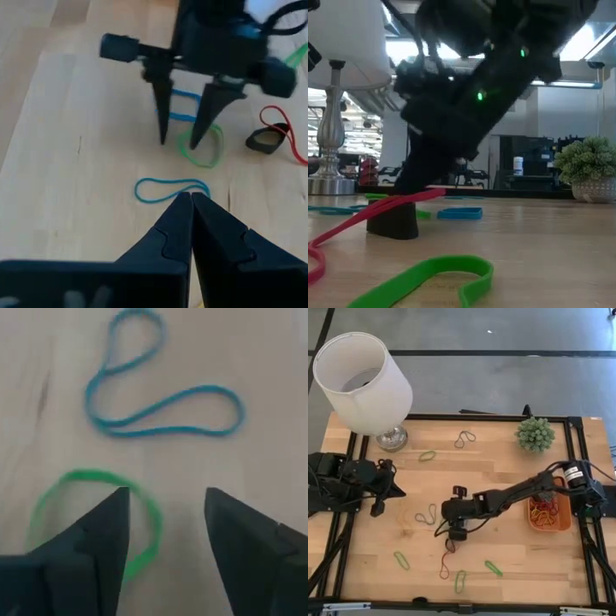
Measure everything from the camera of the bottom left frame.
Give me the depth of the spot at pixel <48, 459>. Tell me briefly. Around 12.6 centimeters.
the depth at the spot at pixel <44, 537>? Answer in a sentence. The depth is 11.6 centimeters.
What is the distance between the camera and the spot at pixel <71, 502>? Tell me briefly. Depth: 12.1 centimeters.
